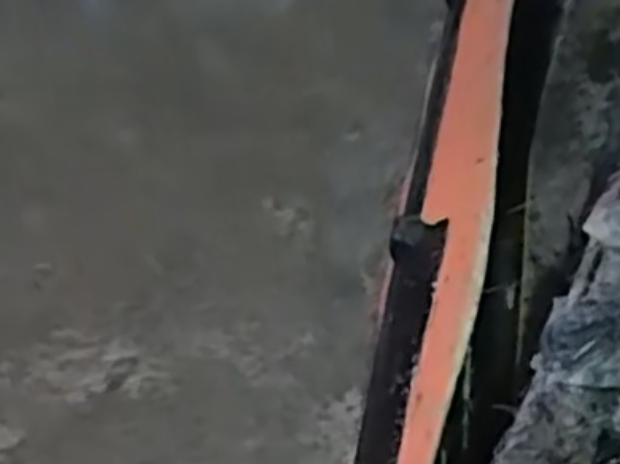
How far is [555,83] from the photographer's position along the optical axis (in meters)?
1.798

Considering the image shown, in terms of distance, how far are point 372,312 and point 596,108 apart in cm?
58.4

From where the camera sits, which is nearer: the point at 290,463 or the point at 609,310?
the point at 609,310

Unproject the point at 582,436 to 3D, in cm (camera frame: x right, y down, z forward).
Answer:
(16.5, 12.4, 61.1)

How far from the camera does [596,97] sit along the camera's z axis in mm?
1810

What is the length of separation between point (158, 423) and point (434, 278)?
0.532m

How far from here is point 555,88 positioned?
5.946 ft

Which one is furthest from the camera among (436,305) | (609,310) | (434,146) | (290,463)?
(290,463)

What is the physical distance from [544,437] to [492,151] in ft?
1.991

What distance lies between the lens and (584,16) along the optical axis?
1785 mm

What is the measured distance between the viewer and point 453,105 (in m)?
1.243

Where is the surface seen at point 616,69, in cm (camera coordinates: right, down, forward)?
(56.9, -30.5, 189.3)

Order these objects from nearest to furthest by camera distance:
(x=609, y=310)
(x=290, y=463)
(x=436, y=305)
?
(x=609, y=310)
(x=436, y=305)
(x=290, y=463)

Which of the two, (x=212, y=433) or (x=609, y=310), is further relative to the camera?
(x=212, y=433)

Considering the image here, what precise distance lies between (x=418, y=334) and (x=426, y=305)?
1.57 inches

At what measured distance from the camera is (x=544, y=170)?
1.826 metres

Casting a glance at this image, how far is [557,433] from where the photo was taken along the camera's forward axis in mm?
619

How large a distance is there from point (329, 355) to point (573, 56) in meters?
0.702

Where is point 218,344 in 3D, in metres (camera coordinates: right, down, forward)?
(-0.135, 0.168, 1.564)

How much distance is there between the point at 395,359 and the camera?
116.3cm

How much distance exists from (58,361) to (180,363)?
0.181m

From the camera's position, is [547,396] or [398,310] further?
[398,310]

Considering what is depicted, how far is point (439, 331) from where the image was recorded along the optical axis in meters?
1.132
